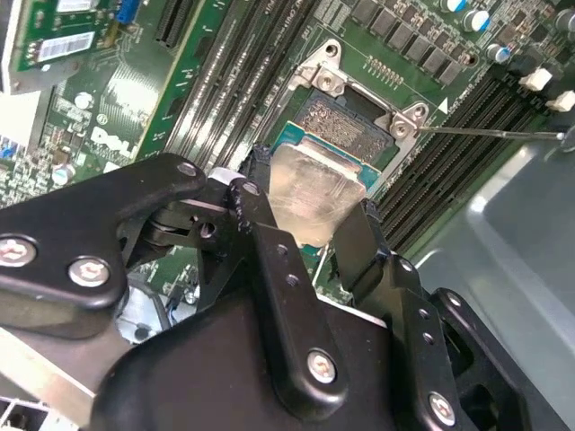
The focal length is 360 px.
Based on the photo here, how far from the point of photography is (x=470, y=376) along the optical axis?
9.5cm

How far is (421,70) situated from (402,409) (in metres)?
0.156

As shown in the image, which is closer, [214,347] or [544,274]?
[214,347]

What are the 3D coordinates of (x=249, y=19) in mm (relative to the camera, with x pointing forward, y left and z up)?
(158, 16, 87)

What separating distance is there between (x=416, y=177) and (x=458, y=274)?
59 mm

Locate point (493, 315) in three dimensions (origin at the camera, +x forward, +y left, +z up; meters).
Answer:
(0.169, -0.100, -0.049)

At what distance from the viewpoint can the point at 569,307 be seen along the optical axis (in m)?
0.144

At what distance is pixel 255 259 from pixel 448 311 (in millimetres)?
65

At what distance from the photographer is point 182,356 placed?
0.058 metres

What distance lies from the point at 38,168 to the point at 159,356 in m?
0.187

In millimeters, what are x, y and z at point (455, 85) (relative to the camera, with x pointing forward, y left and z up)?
(177, -85, 64)

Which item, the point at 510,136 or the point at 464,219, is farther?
the point at 464,219

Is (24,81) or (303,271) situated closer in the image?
(303,271)

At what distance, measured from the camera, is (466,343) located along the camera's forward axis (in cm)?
10.0

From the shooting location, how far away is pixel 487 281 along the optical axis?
7.12 inches

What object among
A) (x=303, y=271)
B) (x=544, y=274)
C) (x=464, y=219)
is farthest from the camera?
(x=464, y=219)

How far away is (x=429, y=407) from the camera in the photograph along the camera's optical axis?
66 millimetres

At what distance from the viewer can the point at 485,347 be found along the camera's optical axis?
0.097 metres

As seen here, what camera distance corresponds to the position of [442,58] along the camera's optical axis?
0.164m

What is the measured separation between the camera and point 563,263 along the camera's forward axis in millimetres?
153

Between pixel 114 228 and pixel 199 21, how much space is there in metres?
0.098

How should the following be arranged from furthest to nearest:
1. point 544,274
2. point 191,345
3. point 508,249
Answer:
point 508,249 > point 544,274 > point 191,345

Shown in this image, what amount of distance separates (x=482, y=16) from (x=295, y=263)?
0.477 feet
